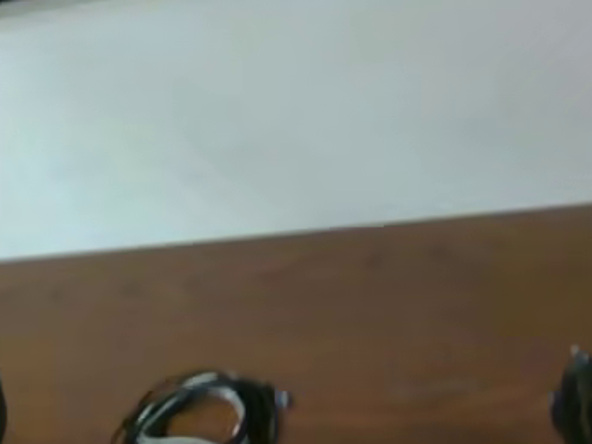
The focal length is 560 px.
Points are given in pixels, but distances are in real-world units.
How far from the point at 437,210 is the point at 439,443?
389 mm

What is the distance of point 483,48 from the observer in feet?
2.236

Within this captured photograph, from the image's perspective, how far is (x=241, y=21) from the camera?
675 millimetres

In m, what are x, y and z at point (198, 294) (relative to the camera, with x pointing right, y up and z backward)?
(-0.125, -0.092, -0.709)

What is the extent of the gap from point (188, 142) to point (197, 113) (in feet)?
0.150

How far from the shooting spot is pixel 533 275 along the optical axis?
641mm

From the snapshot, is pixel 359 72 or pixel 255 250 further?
pixel 255 250

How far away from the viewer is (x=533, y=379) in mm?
521

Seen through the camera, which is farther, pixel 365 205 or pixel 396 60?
pixel 365 205

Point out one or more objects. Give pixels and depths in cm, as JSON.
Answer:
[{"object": "white wall", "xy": [275, 87], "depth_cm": 71.7}]

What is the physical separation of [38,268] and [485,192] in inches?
26.24

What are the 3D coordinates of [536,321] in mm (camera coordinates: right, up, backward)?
(246, -102, -582)

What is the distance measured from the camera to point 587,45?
0.675m

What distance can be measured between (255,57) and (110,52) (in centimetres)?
19.0

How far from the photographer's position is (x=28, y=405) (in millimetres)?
586

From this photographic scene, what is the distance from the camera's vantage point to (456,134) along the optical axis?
0.740 m

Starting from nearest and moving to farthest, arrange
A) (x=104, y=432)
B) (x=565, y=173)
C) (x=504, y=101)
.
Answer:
(x=104, y=432)
(x=504, y=101)
(x=565, y=173)

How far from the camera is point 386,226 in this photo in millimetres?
774
